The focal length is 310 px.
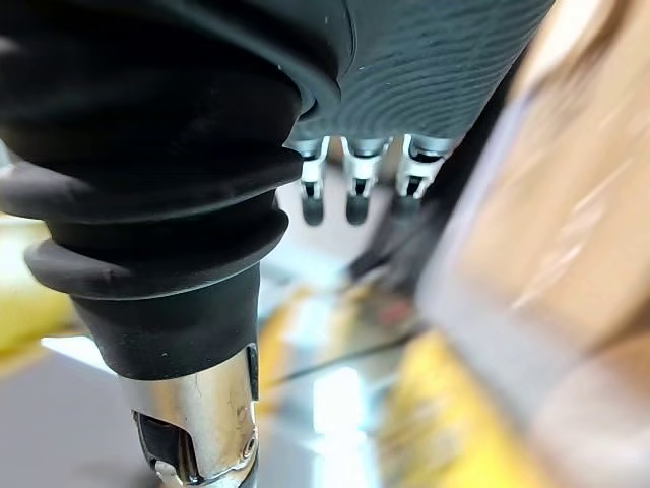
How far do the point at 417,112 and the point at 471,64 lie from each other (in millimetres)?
18

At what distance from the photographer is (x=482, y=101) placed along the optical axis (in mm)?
86

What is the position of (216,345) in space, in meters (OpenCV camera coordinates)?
(-0.023, 0.021, 0.071)

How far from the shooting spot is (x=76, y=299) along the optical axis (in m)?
0.061

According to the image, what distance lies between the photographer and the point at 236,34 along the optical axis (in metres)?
0.044

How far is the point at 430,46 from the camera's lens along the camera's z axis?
62 mm

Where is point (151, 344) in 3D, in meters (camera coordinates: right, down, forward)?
(-0.035, 0.019, 0.066)

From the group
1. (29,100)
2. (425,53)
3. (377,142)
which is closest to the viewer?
(29,100)

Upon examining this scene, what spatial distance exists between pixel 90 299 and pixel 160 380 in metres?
0.024

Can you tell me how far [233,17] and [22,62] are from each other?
0.026 meters

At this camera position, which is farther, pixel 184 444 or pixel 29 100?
pixel 184 444

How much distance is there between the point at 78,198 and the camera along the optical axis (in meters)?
0.045

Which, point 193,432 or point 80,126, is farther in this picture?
point 193,432

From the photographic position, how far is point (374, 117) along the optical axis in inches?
3.45

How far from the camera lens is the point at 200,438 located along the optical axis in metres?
0.079

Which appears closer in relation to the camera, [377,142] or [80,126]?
[80,126]

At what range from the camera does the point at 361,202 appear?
193mm

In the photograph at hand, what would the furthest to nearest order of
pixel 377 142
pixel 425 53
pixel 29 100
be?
1. pixel 377 142
2. pixel 425 53
3. pixel 29 100

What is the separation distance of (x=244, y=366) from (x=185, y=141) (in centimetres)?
5.6

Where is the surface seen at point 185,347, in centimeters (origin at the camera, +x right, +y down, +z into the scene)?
(-2.9, 2.0, 6.8)

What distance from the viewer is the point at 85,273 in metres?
0.054

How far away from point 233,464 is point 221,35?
0.103m

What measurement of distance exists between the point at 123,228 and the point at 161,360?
0.104ft
